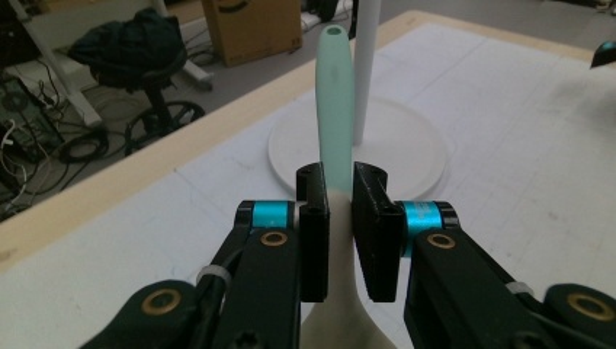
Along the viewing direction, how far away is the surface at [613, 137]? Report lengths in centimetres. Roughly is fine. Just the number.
39

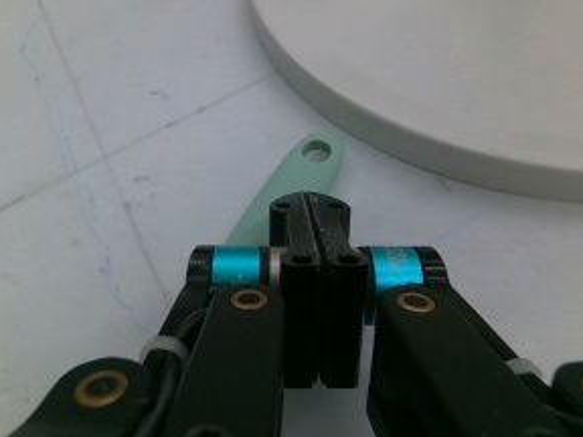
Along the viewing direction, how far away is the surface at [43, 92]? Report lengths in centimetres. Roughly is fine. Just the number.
15

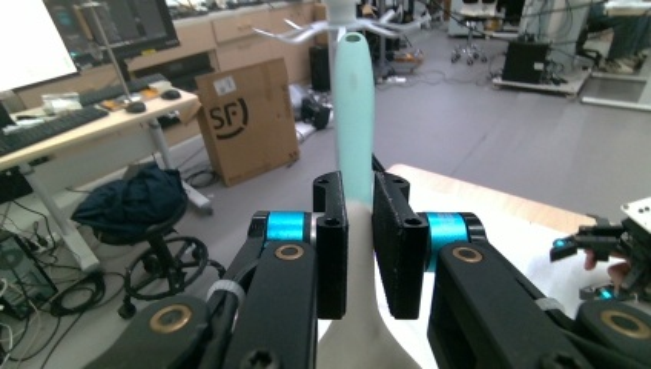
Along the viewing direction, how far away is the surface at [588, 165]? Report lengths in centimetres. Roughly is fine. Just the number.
193

